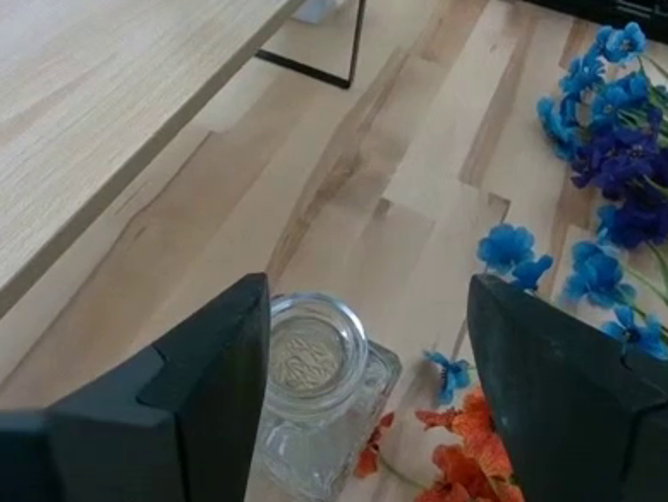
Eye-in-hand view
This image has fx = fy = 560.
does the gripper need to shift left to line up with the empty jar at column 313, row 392 Yes.
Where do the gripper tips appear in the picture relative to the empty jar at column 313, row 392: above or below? Above.
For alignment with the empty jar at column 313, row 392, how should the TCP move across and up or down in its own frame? 1.3 cm left, 7.1 cm down.
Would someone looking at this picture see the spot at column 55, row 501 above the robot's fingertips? No.
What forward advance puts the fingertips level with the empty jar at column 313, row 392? 6.0 cm.
